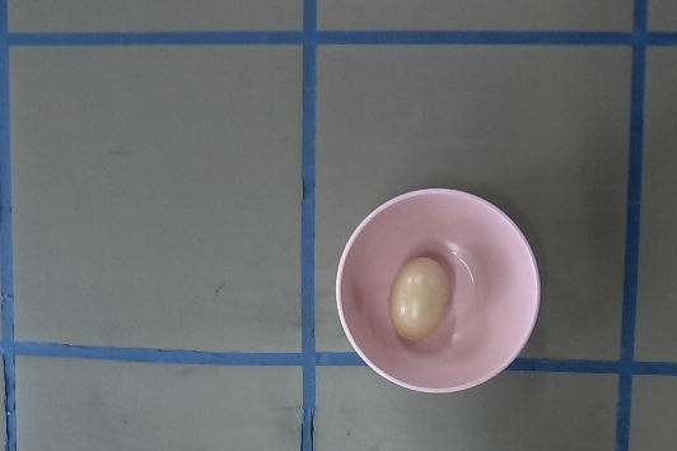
**Tell me if the tan egg located at (420, 292) would slide into a 2 centimetres opening without touching the sides.
[1] Yes
[2] No**
2

